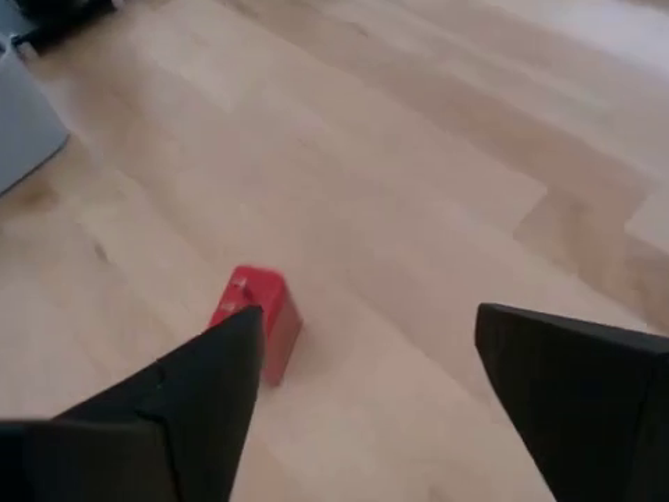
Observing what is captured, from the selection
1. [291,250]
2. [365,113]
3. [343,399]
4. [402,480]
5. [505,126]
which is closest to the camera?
[402,480]

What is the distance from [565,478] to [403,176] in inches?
10.14

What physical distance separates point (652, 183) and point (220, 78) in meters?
0.34

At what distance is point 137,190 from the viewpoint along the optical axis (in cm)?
34.3

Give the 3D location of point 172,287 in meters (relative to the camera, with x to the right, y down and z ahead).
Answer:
(-0.106, 0.024, 0.295)

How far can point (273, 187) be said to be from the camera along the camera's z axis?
32.7 cm

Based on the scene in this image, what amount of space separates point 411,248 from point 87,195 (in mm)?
250

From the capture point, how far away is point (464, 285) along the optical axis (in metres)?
0.27

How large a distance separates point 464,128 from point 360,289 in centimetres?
14.8

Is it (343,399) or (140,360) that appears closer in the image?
(343,399)

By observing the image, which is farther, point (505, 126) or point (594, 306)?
point (505, 126)

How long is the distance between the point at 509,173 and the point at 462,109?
0.07 metres

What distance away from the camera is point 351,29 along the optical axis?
409 millimetres

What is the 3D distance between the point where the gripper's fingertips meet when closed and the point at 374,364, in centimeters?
15.1

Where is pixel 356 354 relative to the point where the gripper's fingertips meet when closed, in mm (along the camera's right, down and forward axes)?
(2, 40, 147)

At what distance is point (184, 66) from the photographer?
0.41 metres

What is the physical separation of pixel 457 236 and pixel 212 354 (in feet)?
0.77

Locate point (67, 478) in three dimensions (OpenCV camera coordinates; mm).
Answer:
(-24, 20, 40)

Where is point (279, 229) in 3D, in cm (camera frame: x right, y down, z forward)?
(-3.7, -1.5, 30.8)

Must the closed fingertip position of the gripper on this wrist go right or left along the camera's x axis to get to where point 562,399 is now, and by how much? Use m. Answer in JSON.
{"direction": "right", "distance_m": 0.028}

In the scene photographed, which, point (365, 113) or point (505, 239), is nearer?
point (505, 239)

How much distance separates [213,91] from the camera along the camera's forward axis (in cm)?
39.1

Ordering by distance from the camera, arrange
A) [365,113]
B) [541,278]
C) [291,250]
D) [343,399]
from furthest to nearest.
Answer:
[365,113]
[291,250]
[541,278]
[343,399]

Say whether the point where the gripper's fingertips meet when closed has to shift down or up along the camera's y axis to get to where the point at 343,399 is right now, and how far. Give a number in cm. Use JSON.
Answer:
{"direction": "down", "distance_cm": 6.2}

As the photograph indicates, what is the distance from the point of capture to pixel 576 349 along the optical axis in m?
0.07

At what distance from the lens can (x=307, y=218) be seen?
0.31 metres

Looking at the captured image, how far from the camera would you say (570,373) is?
7.3 cm
